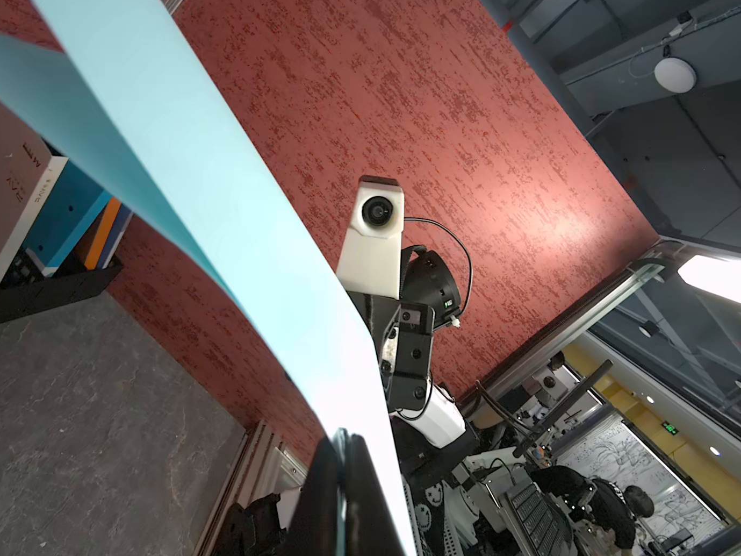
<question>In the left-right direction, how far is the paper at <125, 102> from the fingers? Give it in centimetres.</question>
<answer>left: 3.6</answer>
